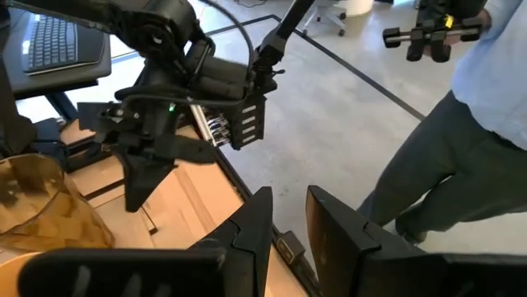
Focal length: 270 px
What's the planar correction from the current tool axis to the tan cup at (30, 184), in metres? It's 0.287 m left and 0.086 m down in the gripper's frame.
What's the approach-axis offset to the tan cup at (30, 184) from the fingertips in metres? The tan cup at (30, 184): 0.179 m.
